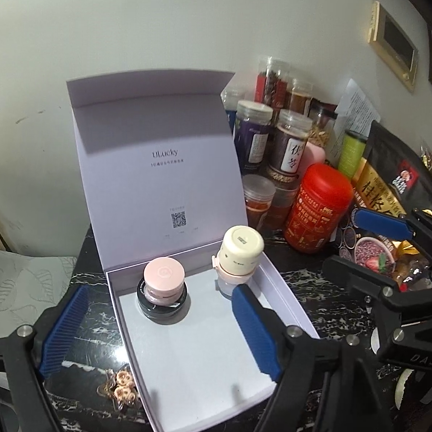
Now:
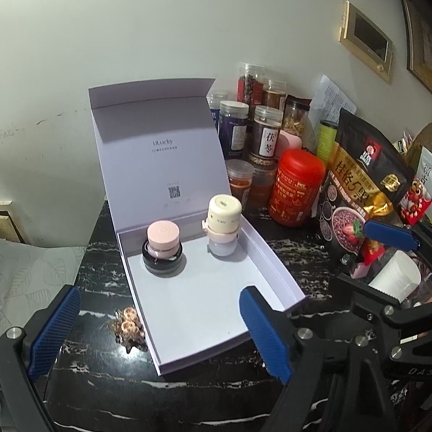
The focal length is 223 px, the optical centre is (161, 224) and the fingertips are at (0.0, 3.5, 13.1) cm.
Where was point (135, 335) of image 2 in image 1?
[131, 402]
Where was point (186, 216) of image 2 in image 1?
[192, 249]
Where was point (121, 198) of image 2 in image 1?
[110, 226]
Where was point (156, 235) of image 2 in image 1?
[155, 279]
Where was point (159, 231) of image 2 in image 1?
[158, 273]
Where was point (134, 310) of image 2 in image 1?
[128, 373]
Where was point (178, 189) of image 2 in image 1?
[184, 216]
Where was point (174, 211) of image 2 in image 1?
[178, 244]
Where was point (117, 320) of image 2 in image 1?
[109, 381]
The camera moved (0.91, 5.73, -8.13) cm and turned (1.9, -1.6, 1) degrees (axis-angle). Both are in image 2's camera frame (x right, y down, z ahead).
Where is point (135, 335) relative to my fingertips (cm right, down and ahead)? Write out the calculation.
Match in image 1: (131, 402)
Lens distortion: too large to triangulate
Depth by eye ≈ 25.9 cm
Right of the camera ≈ -3.2 cm
Down from the camera ≈ 14.2 cm
From the fingertips = (right, down, depth) - fingertips = (-3.2, 14.2, 25.9) - (0.0, 3.5, 13.1) = (-3.2, 10.7, 12.8) cm
Between the fingers? no
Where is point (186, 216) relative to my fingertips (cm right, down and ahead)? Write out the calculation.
Match in image 1: (192, 249)
Lens distortion: small
Corrected for the turn = (192, 249) rotated by (-1.9, 1.6, -1) degrees = (199, 256)
Parallax in y = 256 - 216 = 40 px
Pixels from centre = 256 - 224 = 32 px
Depth = (focal length × move down - pixels from centre × move ahead) / parallax = (223 × 5.73 - 32 × (-8.13)) / 40 = (1277.79 - (-260.16)) / 40 = 1537.95 / 40 = 38.4 cm
Right of the camera = (x - centre x) × depth / focal length = (186 - 161) × 38.4 / 223 = 4.3 cm
Down from the camera = (y - centre y) × depth / focal length = (216 - 224) × 38.4 / 223 = -1.4 cm
From the fingertips = (right, down, depth) - fingertips = (4.3, -1.4, 38.4) - (0.0, 3.5, 13.1) = (4.3, -4.9, 25.3) cm
Between the fingers? no
